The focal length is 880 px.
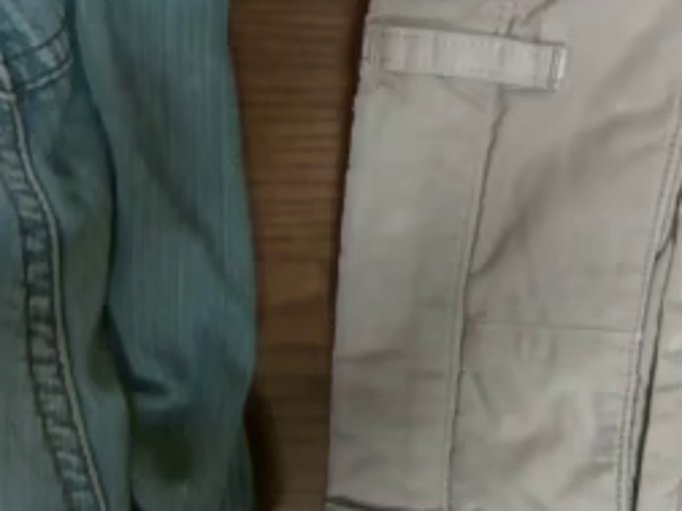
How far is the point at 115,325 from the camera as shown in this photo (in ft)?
0.81

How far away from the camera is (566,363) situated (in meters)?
0.27

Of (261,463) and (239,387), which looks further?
(261,463)

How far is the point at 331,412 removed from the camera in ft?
0.90

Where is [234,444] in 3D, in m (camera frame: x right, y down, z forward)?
(-0.029, 0.054, 0.256)

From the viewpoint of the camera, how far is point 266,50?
0.857 ft

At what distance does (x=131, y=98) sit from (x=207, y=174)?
2.7 centimetres

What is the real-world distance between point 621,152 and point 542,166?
0.95 inches

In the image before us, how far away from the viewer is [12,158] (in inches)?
9.37

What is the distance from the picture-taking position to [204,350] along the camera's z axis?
0.833ft

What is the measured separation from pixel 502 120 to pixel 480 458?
0.10m

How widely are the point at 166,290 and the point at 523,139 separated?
0.11 m

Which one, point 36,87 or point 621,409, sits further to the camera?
point 621,409

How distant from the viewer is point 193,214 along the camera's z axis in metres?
0.25

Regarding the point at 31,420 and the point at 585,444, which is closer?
the point at 31,420

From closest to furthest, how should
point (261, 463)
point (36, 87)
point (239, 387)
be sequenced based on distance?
point (36, 87), point (239, 387), point (261, 463)

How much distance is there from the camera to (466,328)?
0.27 m

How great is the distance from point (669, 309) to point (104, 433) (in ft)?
0.54

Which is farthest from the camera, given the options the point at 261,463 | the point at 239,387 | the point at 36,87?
the point at 261,463

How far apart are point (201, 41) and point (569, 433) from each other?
0.16 meters

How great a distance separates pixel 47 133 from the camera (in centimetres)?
23.8

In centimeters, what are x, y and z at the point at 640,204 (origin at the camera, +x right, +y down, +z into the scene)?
(9.0, -1.6, 25.6)

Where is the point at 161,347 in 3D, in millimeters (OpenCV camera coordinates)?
(-48, 25, 252)
